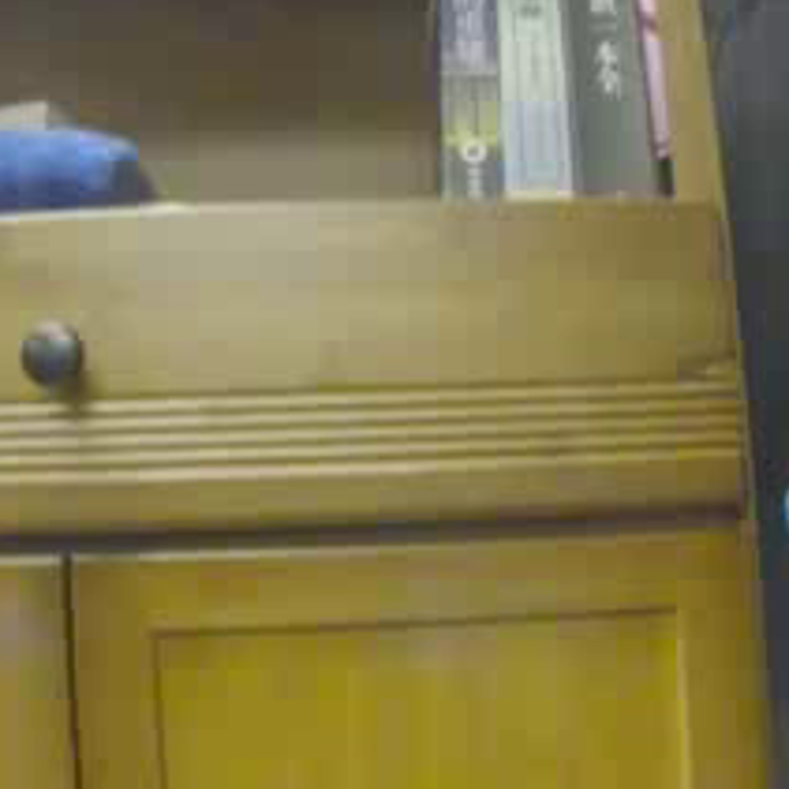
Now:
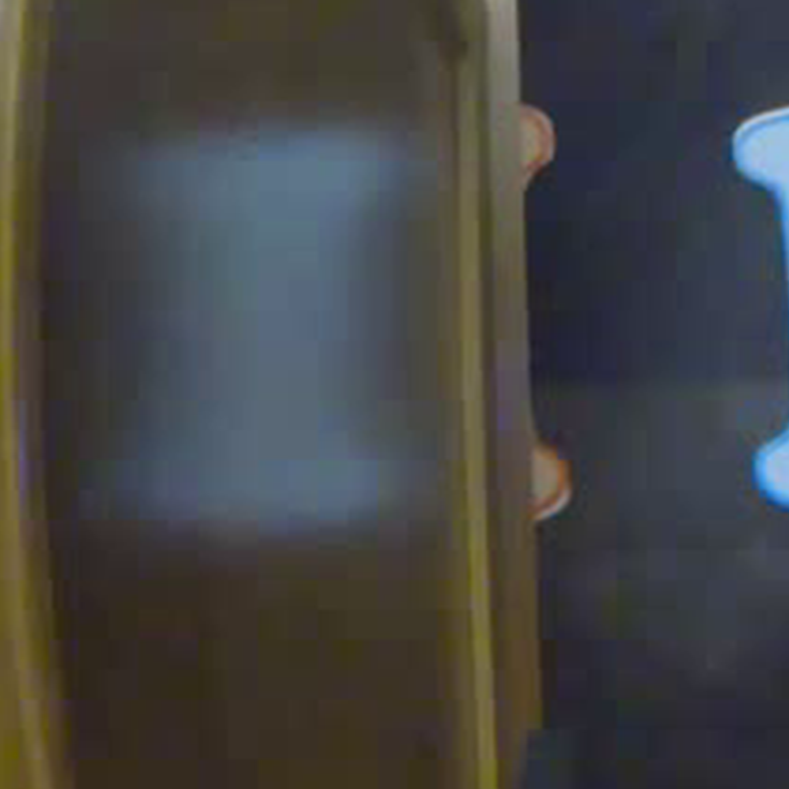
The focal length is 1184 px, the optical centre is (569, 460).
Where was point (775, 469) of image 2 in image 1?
out of view
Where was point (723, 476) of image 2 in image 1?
out of view
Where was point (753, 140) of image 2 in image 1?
out of view
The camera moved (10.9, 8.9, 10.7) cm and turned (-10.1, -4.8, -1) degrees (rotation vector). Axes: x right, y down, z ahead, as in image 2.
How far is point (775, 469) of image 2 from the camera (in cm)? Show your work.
In image 1: out of view, so can't triangulate
Depth ~ 57.5 cm
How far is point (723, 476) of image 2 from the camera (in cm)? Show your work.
In image 1: out of view, so can't triangulate
Depth ~ 57.6 cm
